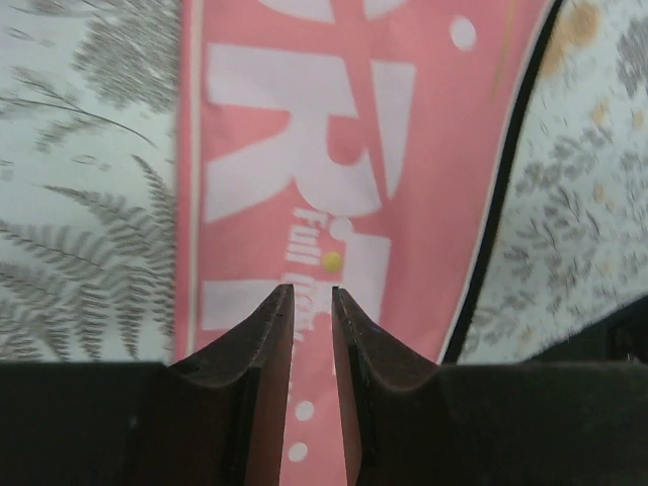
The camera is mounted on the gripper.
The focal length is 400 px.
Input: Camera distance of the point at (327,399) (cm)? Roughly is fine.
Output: 22
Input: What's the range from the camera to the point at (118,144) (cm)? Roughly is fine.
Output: 20
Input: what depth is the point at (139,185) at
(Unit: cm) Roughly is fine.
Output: 20
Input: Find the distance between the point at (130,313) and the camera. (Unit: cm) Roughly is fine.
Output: 21
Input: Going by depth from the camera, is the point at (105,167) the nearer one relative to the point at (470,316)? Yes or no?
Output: Yes
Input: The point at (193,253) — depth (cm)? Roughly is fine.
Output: 21
